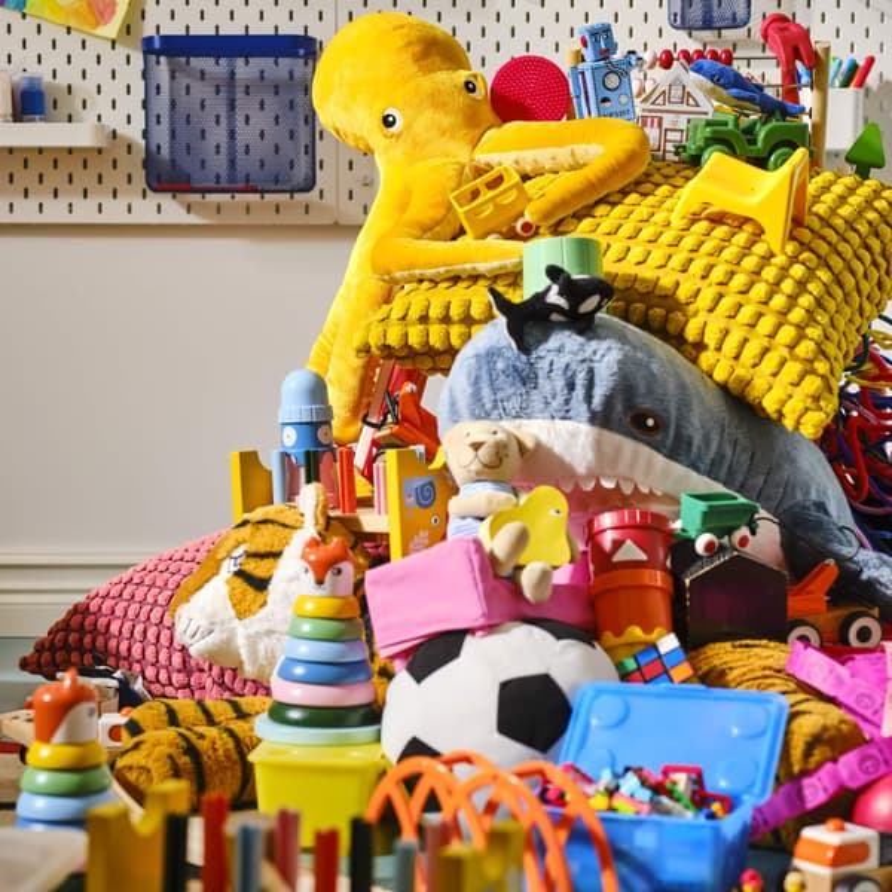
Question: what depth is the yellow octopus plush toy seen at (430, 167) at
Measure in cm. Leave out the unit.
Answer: 249.1

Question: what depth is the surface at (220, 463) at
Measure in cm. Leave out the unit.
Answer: 333.4

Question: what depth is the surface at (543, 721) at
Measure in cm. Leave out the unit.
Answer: 191.5

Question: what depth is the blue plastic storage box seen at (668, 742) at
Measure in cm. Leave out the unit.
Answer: 188.1

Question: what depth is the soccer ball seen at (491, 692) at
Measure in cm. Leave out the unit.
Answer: 191.8

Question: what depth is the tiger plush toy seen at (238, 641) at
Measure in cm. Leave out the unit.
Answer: 218.5

